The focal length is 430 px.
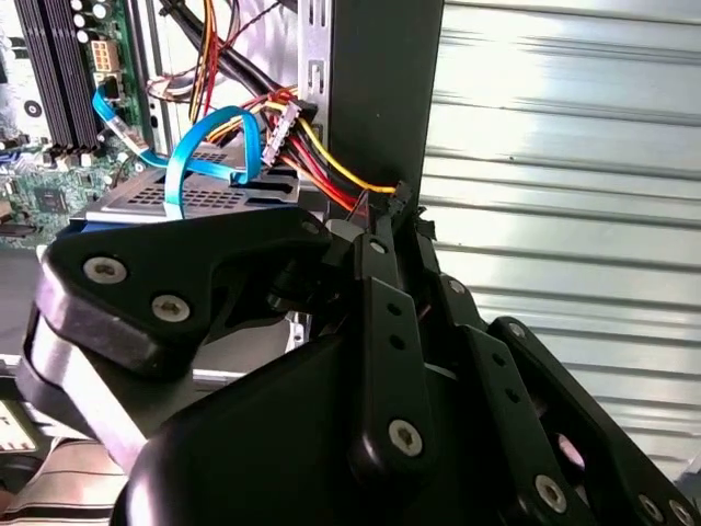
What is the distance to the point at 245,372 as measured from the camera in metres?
0.230

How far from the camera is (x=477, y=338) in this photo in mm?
100

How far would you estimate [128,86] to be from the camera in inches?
12.12

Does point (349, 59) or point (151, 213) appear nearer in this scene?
point (349, 59)

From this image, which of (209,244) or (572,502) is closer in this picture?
(572,502)

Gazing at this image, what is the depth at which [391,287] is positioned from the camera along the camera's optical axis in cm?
10.2

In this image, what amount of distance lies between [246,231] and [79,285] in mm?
39

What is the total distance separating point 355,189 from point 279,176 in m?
0.130

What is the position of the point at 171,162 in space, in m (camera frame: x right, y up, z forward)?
(-0.073, 0.041, 0.179)

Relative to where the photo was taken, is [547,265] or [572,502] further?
[547,265]

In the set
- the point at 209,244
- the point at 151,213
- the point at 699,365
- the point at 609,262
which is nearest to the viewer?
the point at 209,244

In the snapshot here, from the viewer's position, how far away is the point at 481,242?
372mm

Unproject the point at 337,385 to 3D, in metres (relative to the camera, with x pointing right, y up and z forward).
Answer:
(-0.002, -0.023, 0.079)

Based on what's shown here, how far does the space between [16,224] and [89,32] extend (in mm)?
181

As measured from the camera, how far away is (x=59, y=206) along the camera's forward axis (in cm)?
35.4

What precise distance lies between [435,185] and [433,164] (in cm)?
1.7

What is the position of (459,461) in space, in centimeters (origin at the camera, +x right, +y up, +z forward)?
(1.9, -3.5, 7.5)

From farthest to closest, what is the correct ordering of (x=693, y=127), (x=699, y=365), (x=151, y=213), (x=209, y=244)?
(x=699, y=365), (x=693, y=127), (x=151, y=213), (x=209, y=244)

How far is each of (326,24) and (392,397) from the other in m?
0.131

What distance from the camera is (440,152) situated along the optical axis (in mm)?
336

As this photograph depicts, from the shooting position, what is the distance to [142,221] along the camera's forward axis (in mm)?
212

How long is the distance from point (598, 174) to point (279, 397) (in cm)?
35.0

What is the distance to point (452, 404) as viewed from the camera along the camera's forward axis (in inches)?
3.42
